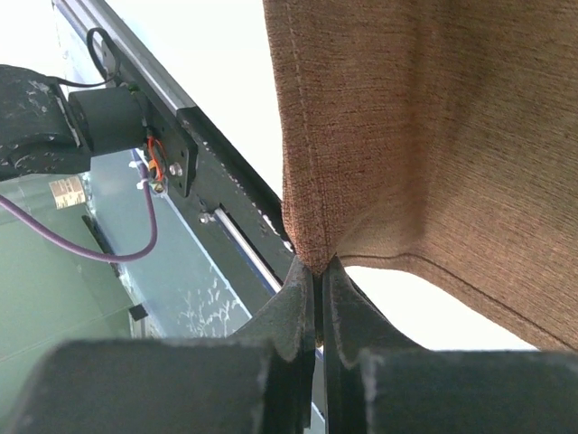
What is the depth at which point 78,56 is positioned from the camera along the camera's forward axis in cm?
56.6

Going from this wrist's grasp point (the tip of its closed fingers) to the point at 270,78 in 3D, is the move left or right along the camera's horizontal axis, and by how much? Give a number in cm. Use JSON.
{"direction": "left", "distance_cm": 2.3}

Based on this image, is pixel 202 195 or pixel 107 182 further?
pixel 107 182

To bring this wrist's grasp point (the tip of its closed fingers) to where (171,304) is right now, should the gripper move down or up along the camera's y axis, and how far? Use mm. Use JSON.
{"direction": "down", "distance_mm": 114}

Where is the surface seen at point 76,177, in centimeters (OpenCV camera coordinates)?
(-39.9, -7.4, 77.0)

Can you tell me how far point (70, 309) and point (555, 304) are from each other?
157.2 cm

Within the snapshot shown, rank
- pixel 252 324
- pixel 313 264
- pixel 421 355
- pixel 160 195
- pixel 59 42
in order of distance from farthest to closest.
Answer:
pixel 59 42 > pixel 160 195 > pixel 313 264 > pixel 252 324 > pixel 421 355

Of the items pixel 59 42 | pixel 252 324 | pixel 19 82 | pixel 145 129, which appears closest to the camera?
pixel 252 324

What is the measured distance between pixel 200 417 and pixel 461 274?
0.577ft

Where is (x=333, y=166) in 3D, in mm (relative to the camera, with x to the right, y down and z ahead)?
(16, -17, 133)

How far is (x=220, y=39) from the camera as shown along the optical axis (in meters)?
0.281

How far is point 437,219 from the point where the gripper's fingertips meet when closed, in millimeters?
69

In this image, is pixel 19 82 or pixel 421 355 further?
pixel 19 82

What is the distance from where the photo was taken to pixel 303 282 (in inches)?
4.45

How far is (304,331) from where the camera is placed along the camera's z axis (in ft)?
0.268

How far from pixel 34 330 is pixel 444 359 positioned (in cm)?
163.6

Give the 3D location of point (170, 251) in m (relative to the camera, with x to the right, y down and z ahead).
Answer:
(-0.152, 0.045, 0.518)

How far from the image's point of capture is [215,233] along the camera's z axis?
383mm

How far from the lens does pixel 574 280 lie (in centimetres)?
14.3

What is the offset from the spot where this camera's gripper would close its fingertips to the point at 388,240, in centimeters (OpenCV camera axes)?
(3.5, -0.6, 3.1)

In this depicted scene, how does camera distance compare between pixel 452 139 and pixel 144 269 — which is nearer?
pixel 452 139

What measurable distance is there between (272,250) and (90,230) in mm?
714

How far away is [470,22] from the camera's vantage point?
0.140 meters

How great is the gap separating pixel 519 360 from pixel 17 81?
0.413 metres

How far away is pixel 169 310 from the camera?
622 mm

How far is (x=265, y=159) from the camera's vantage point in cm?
28.5
